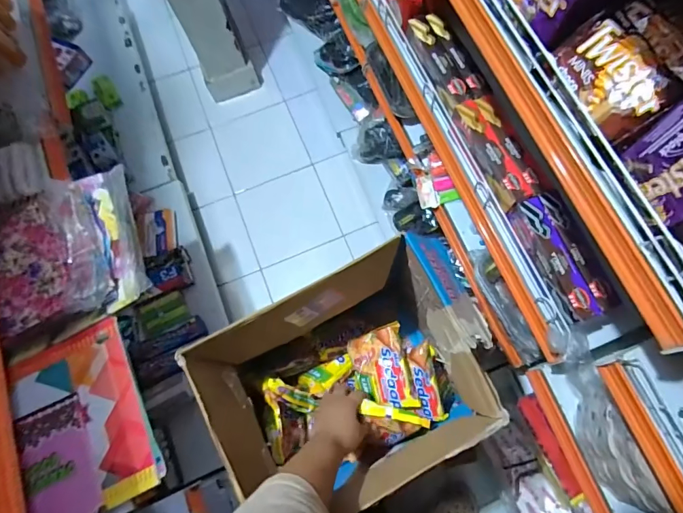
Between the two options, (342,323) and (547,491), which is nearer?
(342,323)

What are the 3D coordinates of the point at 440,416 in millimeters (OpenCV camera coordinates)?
(171, 275, 679)

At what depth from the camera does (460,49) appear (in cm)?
74.9

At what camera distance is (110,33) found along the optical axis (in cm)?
151.2

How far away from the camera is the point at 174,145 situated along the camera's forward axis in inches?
59.35

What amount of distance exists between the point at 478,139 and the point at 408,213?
518 millimetres

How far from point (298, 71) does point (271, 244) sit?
69.2 cm

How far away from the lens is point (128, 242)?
0.789 m

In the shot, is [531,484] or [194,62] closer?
[531,484]

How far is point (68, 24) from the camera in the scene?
1542mm

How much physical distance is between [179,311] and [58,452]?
0.525 meters

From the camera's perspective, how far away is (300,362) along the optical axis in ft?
2.510

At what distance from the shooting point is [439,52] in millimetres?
751

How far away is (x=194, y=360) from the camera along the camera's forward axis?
21.15 inches

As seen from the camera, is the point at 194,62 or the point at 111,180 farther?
the point at 194,62

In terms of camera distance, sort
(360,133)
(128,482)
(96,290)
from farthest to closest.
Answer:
(360,133) > (96,290) > (128,482)

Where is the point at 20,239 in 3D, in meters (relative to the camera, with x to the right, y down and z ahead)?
(-0.629, -0.034, 0.828)

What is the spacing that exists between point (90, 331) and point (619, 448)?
3.032 ft

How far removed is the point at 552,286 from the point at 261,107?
126.8 cm

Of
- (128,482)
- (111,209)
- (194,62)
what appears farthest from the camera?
(194,62)

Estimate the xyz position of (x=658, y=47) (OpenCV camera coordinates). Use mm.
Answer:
(327, -215, 391)

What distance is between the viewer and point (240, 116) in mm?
1531

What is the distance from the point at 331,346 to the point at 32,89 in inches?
37.00
